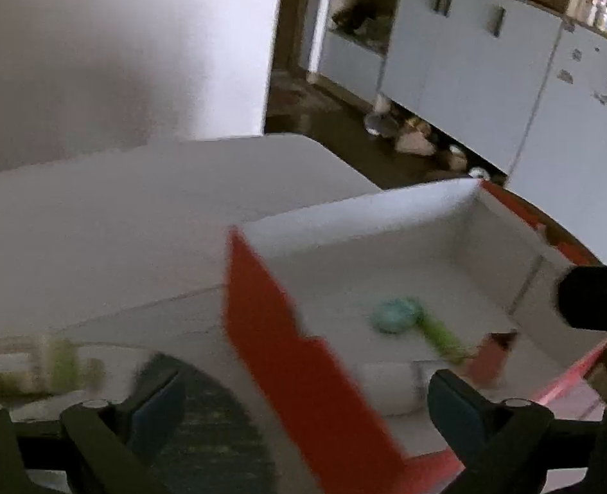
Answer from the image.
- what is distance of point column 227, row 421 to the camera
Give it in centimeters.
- Approximately 32.0cm.
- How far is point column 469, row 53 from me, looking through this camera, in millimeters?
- Approximately 2013mm.
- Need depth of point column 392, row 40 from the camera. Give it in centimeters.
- Approximately 240.9cm.
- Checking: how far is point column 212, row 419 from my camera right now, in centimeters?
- Approximately 32.0cm.
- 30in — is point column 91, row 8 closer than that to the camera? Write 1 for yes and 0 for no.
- 0
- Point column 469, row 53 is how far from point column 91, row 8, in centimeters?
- Approximately 170.9cm.
